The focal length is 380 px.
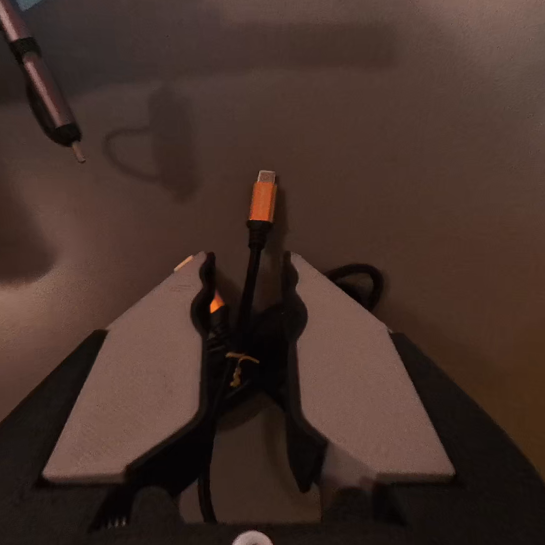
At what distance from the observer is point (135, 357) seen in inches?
3.29

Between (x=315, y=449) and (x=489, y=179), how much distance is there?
0.571ft

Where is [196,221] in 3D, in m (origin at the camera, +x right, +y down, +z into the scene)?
(-0.037, -0.024, 0.181)

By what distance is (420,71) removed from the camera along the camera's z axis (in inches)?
7.67

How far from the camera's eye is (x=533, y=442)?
0.607 ft

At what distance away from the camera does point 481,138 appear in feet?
0.638

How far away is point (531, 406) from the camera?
0.611 ft

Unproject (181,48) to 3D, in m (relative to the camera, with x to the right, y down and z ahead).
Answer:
(-0.045, -0.107, 0.187)

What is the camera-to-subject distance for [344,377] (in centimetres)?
8.2

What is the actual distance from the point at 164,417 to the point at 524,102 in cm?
21.9

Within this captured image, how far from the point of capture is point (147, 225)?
179 mm

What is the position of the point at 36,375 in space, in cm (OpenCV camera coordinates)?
(-11.1, 4.8, 17.0)

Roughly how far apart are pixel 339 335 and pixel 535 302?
14.5 cm

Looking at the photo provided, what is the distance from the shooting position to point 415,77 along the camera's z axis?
0.194 metres

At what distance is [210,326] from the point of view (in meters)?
0.173
